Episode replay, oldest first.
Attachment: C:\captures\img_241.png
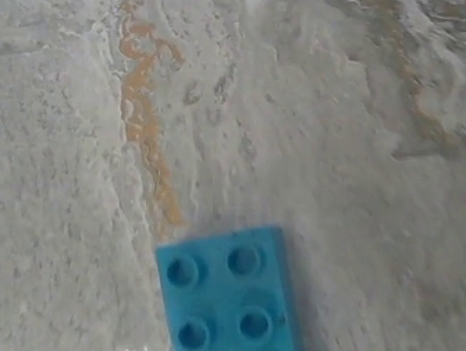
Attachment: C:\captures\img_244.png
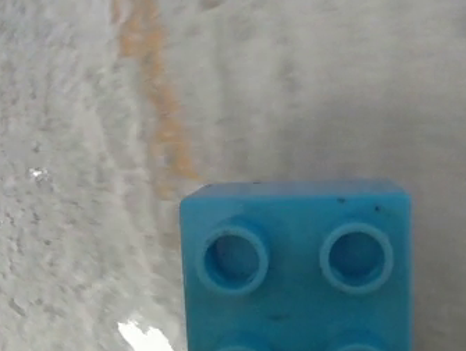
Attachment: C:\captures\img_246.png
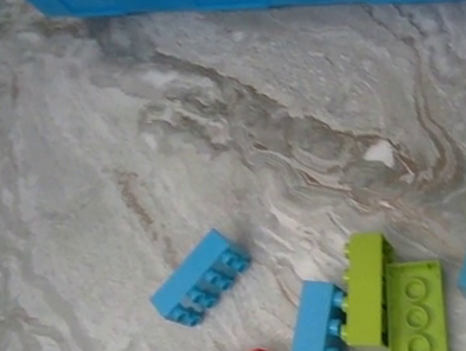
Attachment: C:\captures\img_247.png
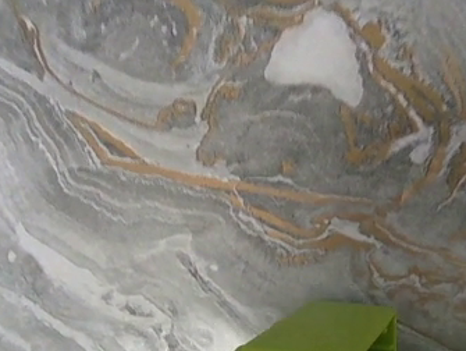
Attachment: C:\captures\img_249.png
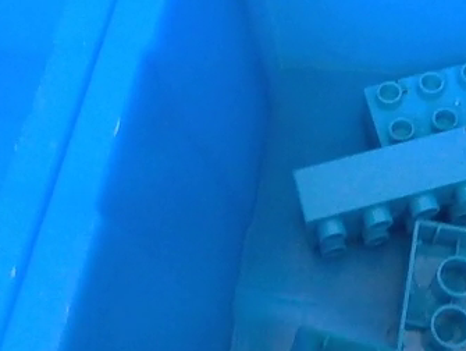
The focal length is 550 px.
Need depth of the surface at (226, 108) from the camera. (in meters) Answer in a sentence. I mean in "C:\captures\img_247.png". The surface at (226, 108) sits about 0.121 m away.
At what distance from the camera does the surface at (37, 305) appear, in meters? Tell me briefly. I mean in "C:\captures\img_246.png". Depth: 0.455 m.
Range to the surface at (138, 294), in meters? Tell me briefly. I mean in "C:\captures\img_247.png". Roughly 0.131 m from the viewpoint.
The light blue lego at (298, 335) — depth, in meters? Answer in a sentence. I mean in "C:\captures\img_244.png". Its depth is about 0.073 m.
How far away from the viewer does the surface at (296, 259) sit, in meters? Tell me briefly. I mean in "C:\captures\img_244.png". Maybe 0.073 m.
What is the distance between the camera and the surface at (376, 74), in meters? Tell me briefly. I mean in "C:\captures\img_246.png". Approximately 0.388 m.
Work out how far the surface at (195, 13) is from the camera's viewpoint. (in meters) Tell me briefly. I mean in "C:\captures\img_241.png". Close to 0.169 m.
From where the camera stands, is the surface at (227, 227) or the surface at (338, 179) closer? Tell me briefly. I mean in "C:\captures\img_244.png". Should be the surface at (227, 227).
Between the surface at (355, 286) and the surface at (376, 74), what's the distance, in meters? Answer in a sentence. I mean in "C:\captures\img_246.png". It comes to 0.166 m.
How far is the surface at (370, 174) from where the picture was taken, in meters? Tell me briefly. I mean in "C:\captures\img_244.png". Roughly 0.111 m.
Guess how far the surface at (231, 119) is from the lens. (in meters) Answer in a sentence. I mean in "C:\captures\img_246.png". That's 0.437 m.
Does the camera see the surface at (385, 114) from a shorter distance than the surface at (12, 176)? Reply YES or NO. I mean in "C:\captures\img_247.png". YES
